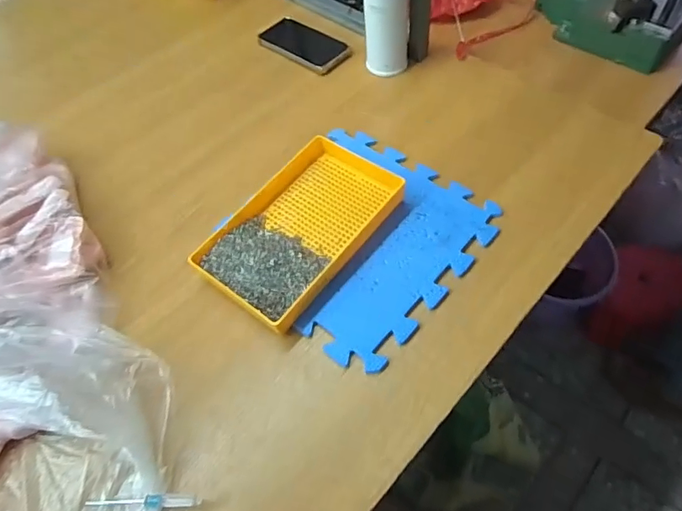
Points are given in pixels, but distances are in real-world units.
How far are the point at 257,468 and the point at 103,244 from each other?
1.171 ft

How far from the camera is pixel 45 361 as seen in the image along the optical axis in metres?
0.50

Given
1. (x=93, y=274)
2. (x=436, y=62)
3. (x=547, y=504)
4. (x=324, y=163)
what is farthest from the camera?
(x=547, y=504)

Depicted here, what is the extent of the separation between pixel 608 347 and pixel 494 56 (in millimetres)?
872

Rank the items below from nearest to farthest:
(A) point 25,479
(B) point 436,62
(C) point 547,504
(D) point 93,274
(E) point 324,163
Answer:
(A) point 25,479
(D) point 93,274
(E) point 324,163
(B) point 436,62
(C) point 547,504

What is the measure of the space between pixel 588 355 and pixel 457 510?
557 mm

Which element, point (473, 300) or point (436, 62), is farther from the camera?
point (436, 62)

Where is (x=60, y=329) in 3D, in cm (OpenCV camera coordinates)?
(-31.3, 8.2, 56.8)

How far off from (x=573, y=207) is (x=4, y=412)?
66.3cm

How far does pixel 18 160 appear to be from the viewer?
26.03 inches

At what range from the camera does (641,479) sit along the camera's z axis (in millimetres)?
1202

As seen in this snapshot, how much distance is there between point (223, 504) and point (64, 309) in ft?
0.95

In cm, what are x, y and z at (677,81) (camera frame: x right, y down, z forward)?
(56.1, -28.9, 81.1)

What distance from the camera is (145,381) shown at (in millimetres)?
514

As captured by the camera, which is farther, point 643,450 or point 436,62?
point 643,450

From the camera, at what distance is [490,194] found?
2.179 ft

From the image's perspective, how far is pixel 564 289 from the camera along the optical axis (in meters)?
1.29

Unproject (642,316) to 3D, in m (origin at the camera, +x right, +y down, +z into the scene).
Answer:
(0.799, 0.162, 1.303)

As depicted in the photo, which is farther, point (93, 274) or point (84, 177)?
point (84, 177)

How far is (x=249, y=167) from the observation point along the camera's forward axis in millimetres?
733

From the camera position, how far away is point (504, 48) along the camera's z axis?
2.846ft

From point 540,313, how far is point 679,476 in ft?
1.59

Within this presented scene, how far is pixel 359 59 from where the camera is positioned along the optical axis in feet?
2.80
